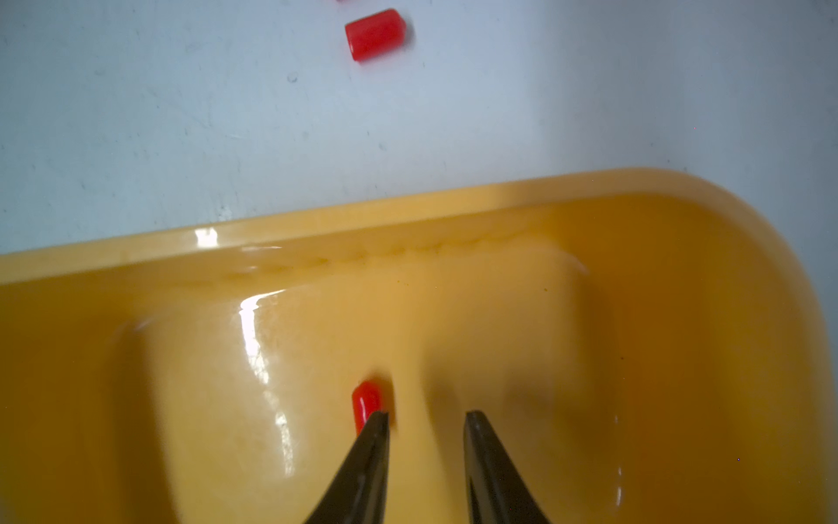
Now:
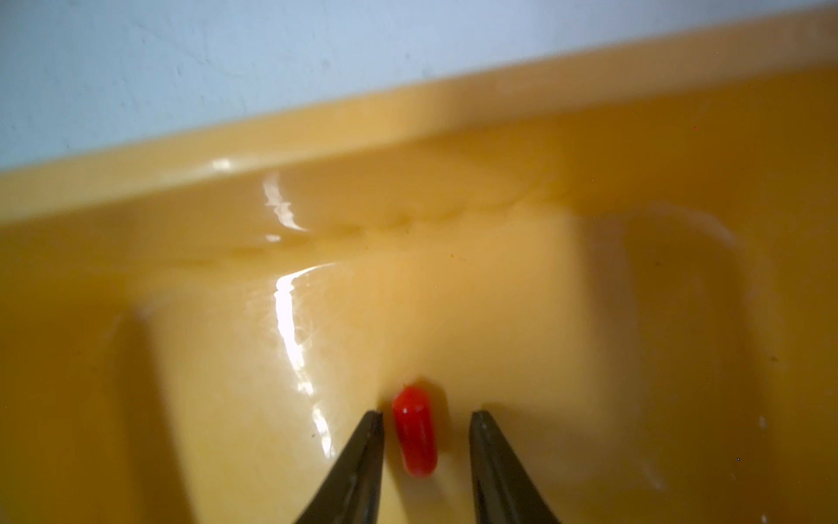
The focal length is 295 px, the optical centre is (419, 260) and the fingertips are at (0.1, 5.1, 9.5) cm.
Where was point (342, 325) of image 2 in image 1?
[310, 334]
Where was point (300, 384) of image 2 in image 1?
[274, 382]
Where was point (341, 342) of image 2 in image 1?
[308, 348]
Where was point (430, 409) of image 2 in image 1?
[378, 400]
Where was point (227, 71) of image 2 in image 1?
[226, 134]
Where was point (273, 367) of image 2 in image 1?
[252, 368]
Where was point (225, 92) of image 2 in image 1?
[223, 150]
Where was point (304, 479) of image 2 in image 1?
[274, 463]
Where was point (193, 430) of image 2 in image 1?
[179, 423]
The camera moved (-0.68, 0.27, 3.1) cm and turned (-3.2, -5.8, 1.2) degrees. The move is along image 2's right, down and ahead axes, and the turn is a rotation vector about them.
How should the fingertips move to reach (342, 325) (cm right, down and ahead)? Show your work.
In image 1: (310, 334)
Lens distortion: small
With the camera's turn undone = (310, 334) rotated by (3.2, 5.8, -1.2) degrees = (345, 317)
Parallax in y = 317 - 325 = -8 px, too small to triangulate
Depth by eye ≈ 9.5 cm
Right of the camera ≈ -2.5 cm
Down from the camera ≈ 1.9 cm
From the fingertips = (right, down, depth) - fingertips = (-2.5, 1.9, 9.5) - (0.1, 5.1, 9.5) = (-2.6, -3.2, 0.0) cm
Between the fingers? no
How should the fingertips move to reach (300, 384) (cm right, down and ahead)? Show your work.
In image 1: (274, 382)
Lens distortion: small
With the camera's turn undone = (274, 382) rotated by (3.2, 5.8, -1.2) degrees = (314, 361)
Parallax in y = 361 - 384 = -23 px
Pixels from centre = 361 - 260 = 101 px
Depth = (focal length · move down - pixels from centre · move ahead) / parallax = (295 · 0.27 - 101 · 3.1) / (-23) = (79.65 - 313.1) / (-23) = -233.45 / (-23) = 10.2 cm
Right of the camera ≈ -4.1 cm
Down from the camera ≈ 4.0 cm
From the fingertips = (right, down, depth) - fingertips = (-4.1, 4.0, 10.2) - (0.1, 5.1, 9.5) = (-4.2, -1.1, 0.7) cm
Between the fingers? maybe
